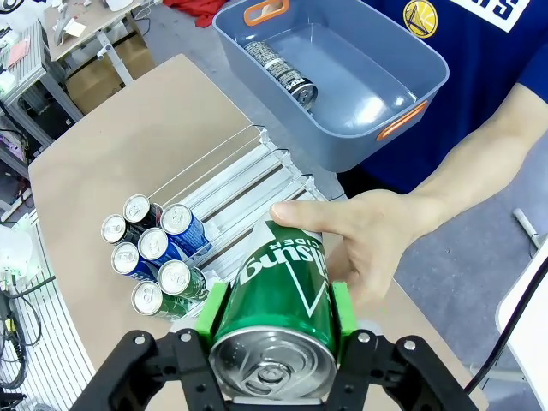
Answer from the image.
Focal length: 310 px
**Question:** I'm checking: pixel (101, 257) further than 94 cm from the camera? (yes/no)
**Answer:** no

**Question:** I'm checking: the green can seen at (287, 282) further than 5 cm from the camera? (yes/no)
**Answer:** yes

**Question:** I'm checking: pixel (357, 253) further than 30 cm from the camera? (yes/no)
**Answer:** no

